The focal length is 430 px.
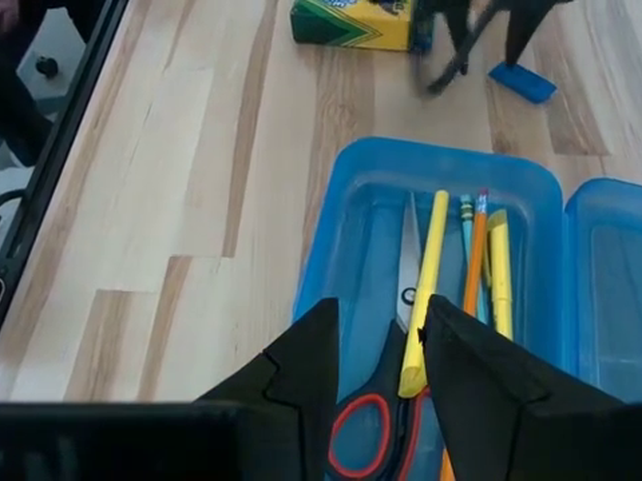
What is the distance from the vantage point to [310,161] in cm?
31.9

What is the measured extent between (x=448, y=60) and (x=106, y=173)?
28.3 centimetres

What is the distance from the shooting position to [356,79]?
35.2 centimetres

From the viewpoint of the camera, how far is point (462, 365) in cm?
7.7

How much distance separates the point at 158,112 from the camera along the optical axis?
0.349 m

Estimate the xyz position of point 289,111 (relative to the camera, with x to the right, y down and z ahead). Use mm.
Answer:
(-24, -100, 341)

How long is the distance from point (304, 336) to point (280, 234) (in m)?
0.216

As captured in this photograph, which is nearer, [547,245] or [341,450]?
[341,450]

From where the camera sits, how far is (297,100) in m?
0.346

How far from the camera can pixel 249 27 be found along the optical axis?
387mm

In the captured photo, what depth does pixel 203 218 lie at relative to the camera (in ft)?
0.997

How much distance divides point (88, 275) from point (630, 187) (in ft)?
1.140

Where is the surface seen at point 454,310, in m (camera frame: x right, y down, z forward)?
(0.030, 0.016, 0.095)

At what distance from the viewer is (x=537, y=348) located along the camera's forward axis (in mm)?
238

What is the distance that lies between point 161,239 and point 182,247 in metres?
0.017

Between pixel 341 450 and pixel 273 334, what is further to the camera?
pixel 273 334

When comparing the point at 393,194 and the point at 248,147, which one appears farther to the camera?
the point at 248,147

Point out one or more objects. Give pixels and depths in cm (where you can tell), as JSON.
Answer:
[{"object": "case", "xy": [349, 213], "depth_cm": 29.5}, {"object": "yellow pencil", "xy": [423, 289]}]
